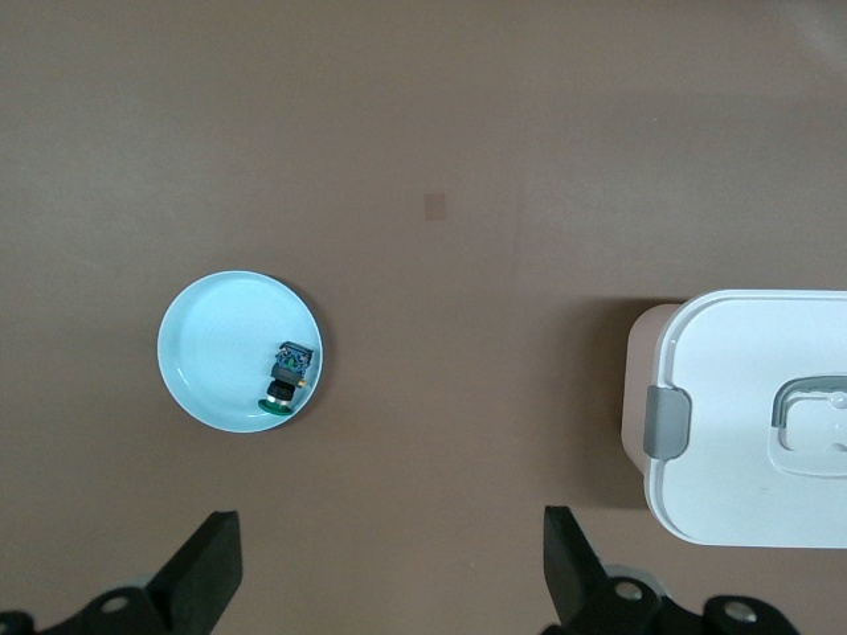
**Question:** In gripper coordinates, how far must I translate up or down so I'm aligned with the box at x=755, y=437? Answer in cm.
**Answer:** Move the gripper 6.6 centimetres down.

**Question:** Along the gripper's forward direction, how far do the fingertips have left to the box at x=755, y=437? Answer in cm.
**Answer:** Something like 28.7 centimetres.

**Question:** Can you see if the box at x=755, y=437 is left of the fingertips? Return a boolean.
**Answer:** False

